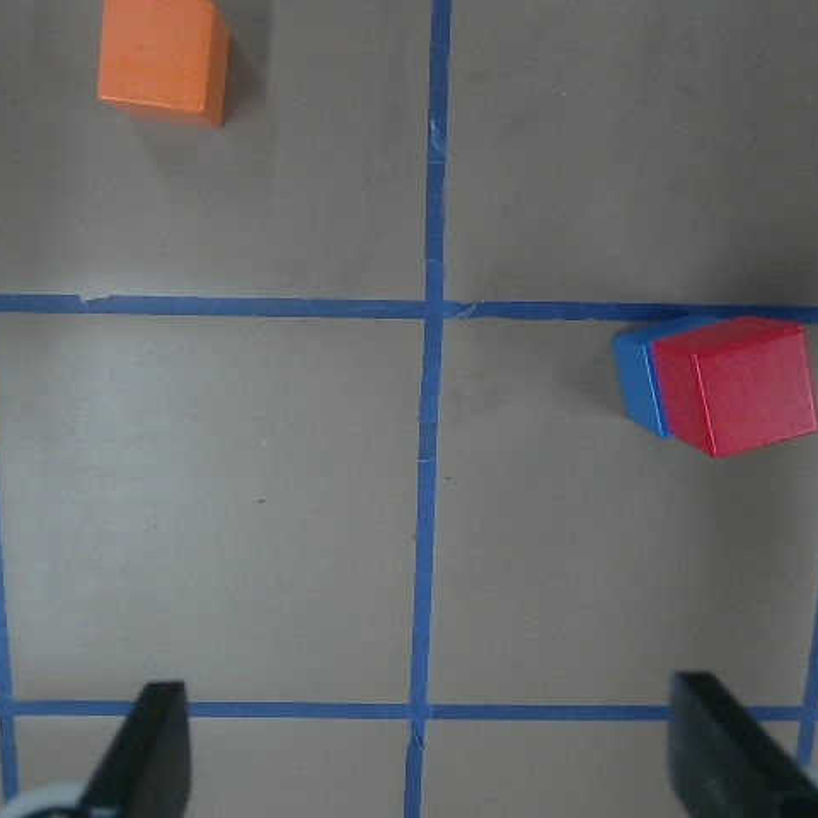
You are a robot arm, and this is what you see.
In the hand cam, gripper up or down to aim squarely at the blue block near column 631, row 348? Reply in plain English.
Per the wrist feed, pointing the jaws at the blue block near column 631, row 348 needs a move up.

side-to-side offset of the red block near column 733, row 379 from fingertips
Reply in plain English.
In the left-right direction, the red block near column 733, row 379 is displaced from the claw by 14.8 centimeters to the right.

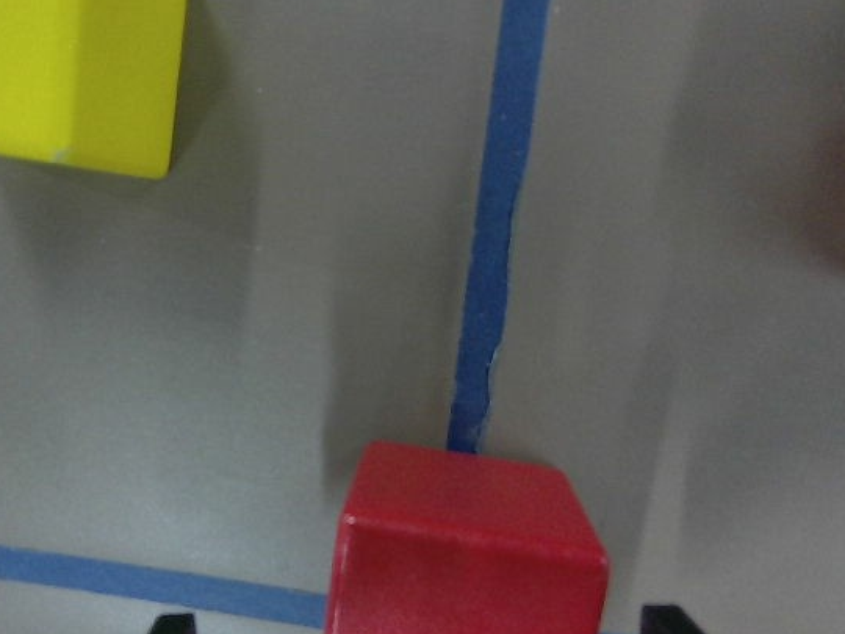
In the hand cam, gripper up or down to aim squarely at the red block? Reply in plain English.
Per the wrist feed, pointing the jaws at the red block needs a move up.

side-to-side offset of the yellow cube from fingertips
Reply in plain English.
In the left-right direction, the yellow cube is displaced from the claw by 6.5 centimeters to the left.

